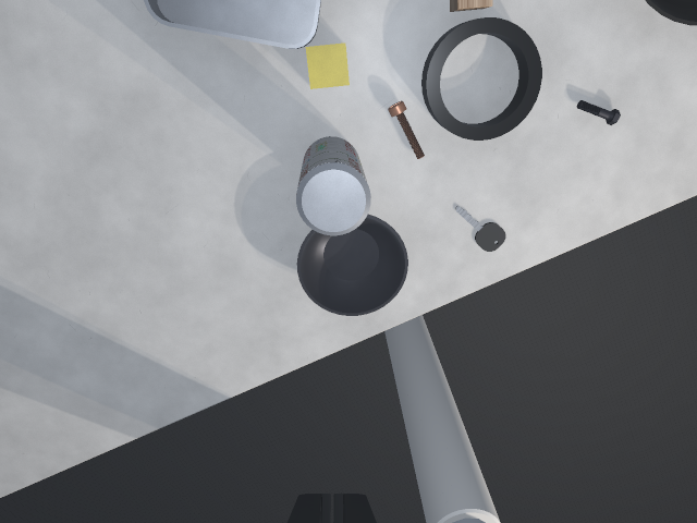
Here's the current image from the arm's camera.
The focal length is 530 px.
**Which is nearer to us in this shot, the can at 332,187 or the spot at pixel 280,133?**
the can at 332,187

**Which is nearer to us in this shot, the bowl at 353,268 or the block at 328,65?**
the block

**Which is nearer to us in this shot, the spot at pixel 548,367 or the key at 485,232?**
the key at 485,232

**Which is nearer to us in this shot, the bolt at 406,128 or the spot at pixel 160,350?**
the bolt at 406,128

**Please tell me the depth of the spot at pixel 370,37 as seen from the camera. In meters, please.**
0.455 m

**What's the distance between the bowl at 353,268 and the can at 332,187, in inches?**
6.8 in

